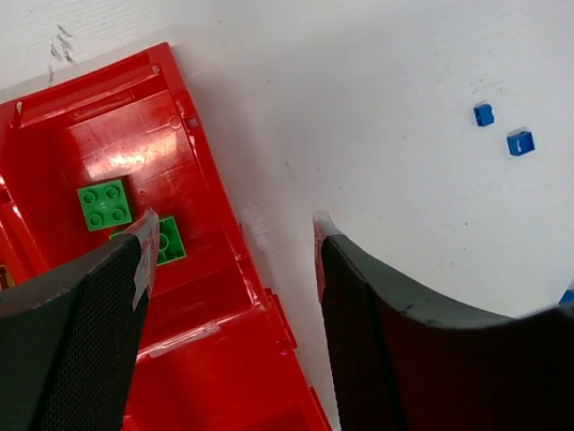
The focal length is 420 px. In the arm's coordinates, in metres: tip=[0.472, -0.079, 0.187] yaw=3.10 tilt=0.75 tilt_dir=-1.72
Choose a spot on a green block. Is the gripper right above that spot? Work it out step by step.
Green block: at (104, 201)
Going straight down, the gripper lands at: (225, 183)
Offset right in the image ~ -0.083 m
Offset up in the image ~ -0.020 m
Image right, in the arm's axes = (cos(yaw), sin(yaw)) = (cos(3.10), sin(3.10)) = (-0.999, 0.042)
Image up, in the arm's axes = (-sin(yaw), cos(yaw)) = (-0.042, -0.999)
Move = offset right * image right + offset up * image up = -0.083 * (-0.999, 0.042) + (-0.020) * (-0.042, -0.999) = (0.084, 0.016) m
New position = tip + move = (0.472, -0.079) + (0.084, 0.016) = (0.556, -0.063) m
Distance to move = sqrt(0.084**2 + 0.016**2) = 0.086 m
Lined up (within 0.02 m)? 0.086 >= 0.02, so no
